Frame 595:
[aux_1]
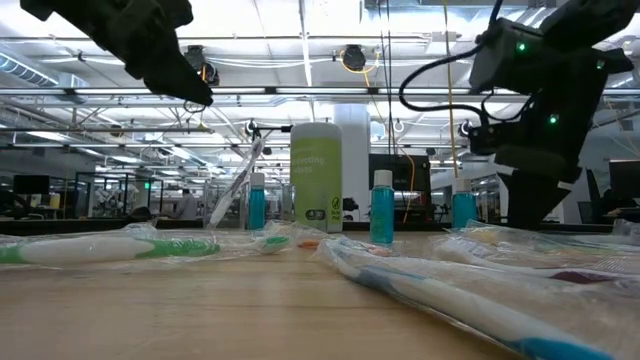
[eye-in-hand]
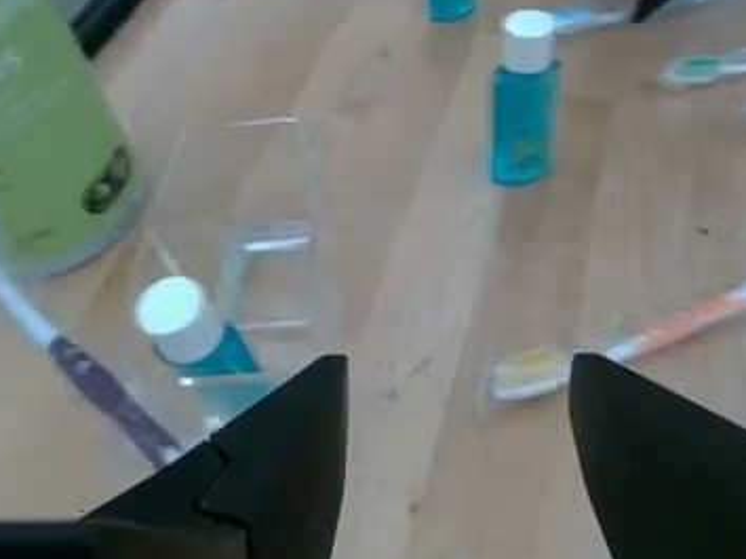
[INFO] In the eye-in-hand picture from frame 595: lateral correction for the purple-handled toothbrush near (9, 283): left
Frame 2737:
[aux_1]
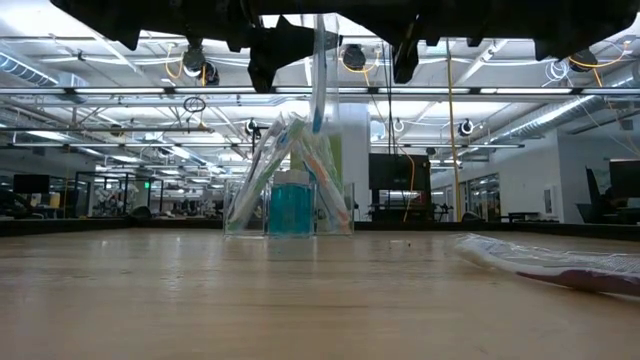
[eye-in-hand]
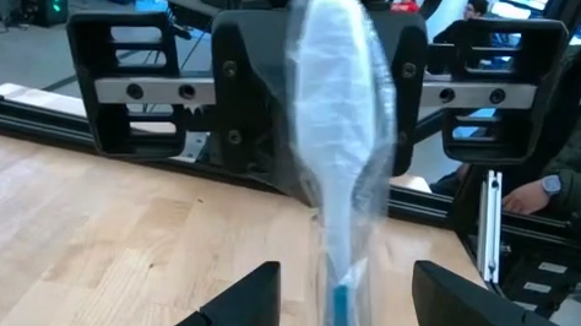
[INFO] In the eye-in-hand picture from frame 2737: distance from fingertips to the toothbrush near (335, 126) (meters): 0.052
